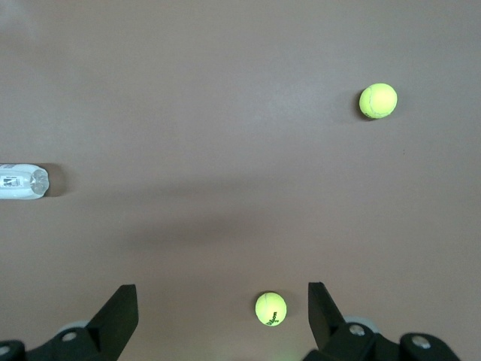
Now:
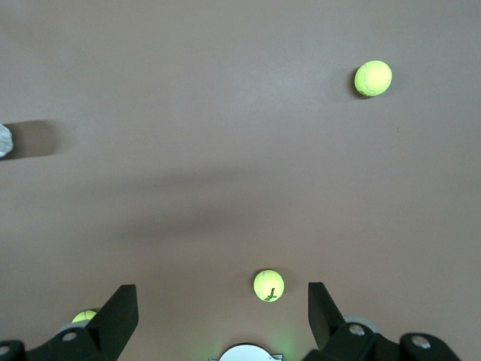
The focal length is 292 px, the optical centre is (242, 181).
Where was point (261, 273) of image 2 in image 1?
[263, 296]
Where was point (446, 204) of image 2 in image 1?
[454, 228]
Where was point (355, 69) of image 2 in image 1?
[360, 91]
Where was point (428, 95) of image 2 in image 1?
[434, 118]
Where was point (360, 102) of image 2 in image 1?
[365, 124]
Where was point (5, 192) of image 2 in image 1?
[9, 207]
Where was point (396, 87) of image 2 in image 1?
[401, 110]
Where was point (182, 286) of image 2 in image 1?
[182, 307]
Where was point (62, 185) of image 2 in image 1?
[65, 201]
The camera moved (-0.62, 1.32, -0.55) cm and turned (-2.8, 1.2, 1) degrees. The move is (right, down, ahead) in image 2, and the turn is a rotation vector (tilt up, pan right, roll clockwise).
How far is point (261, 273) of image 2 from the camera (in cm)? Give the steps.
In image 1: (263, 296)
Lens distortion: small
With the camera's turn undone = (263, 296) rotated by (2.8, -1.2, -1) degrees = (258, 279)
Shift in y = 279 − 273 = 6 px, too small to triangulate
Depth ≈ 66.4 cm
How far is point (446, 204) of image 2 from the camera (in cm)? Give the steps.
In image 1: (454, 228)
Lens distortion: small
With the camera's turn undone = (454, 228) rotated by (2.8, -1.2, -1) degrees = (444, 209)
Shift in y = 209 − 204 = 5 px, too small to triangulate
Depth ≈ 64.5 cm
